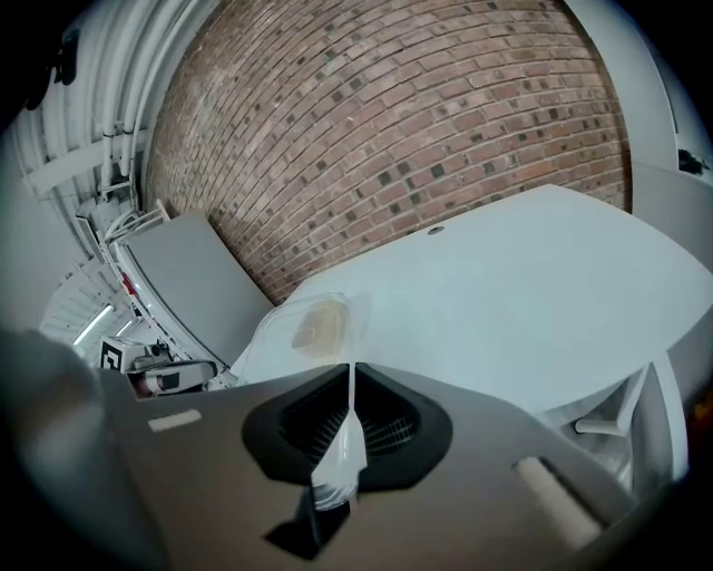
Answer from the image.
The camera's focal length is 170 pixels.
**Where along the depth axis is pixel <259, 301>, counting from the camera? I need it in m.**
1.013

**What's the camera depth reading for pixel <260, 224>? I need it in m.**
0.828

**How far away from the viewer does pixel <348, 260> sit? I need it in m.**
0.790

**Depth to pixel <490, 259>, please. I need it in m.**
0.286

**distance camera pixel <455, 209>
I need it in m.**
0.546

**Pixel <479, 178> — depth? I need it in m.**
0.459

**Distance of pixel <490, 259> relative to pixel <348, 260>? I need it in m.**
0.593

